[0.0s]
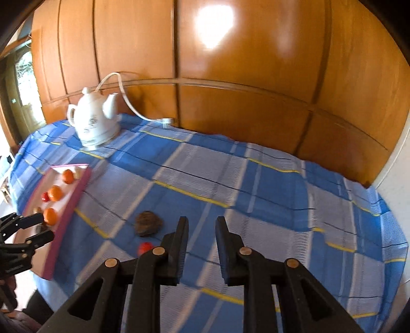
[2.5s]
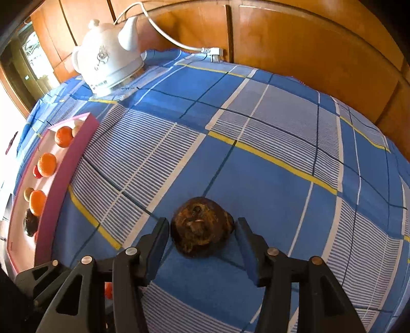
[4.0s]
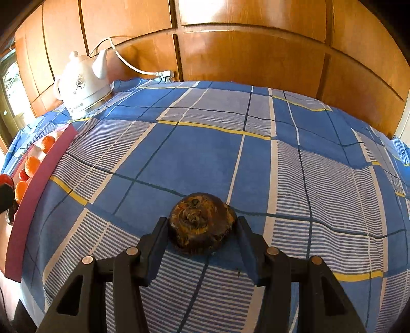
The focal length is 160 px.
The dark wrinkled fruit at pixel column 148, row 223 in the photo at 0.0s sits 23.9 centimeters from the camera.
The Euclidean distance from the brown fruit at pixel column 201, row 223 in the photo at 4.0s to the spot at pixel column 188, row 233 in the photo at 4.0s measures 1.1 centimeters.
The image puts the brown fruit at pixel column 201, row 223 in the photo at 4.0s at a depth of 10.0 centimeters.
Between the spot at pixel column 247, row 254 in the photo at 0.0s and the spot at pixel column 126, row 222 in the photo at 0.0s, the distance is 25.2 centimeters.
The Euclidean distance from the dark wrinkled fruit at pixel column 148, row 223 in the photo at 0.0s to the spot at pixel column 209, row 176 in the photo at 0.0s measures 16.6 centimeters.
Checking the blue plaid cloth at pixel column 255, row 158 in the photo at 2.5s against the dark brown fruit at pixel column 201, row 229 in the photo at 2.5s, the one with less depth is the dark brown fruit.
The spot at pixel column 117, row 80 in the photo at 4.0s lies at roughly 42.0 centimeters from the camera.
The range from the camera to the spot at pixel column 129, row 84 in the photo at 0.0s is 44.4 centimeters.
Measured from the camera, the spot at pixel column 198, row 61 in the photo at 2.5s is 27.6 centimeters away.
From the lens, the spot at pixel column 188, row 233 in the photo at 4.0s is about 9.8 centimeters away.
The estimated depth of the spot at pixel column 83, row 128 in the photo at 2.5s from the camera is 17.7 centimeters.
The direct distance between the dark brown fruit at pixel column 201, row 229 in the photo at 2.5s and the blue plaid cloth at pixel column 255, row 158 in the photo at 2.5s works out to 9.2 centimeters.
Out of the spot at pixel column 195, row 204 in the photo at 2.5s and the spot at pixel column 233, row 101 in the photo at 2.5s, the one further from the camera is the spot at pixel column 233, row 101 in the photo at 2.5s.
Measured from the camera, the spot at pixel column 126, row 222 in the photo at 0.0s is 25.9 centimeters away.
